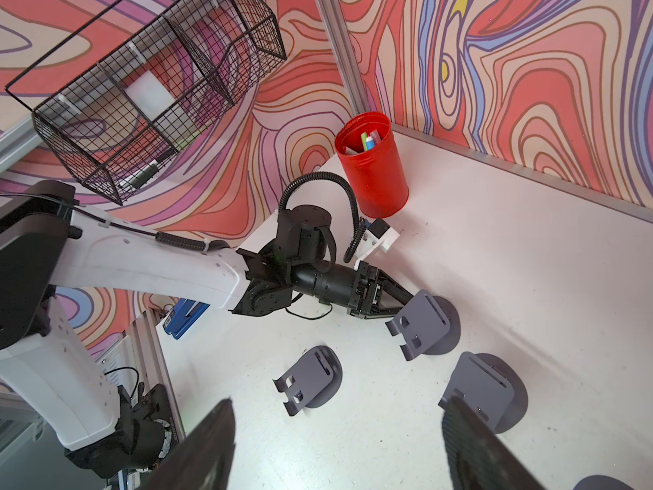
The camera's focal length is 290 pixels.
Q1. In this image, is the point at column 570, row 11 over 10 inches away from the camera?
A1. yes

Q2. From the camera, how far is the point at column 54, row 356? Report lengths in inches. Just the number.
A2. 12.0

Q3. Let me know the depth of the point at column 213, row 284. Report lengths in inches. Just the number.
A3. 13.9

Q4. Which one is farther, camera-wise: the point at column 72, row 74 or the point at column 597, row 349?
A4. point at column 72, row 74

Q5. From the camera's point of view, is the point at column 246, row 237 or the point at column 415, row 229 farther away?
A5. point at column 246, row 237

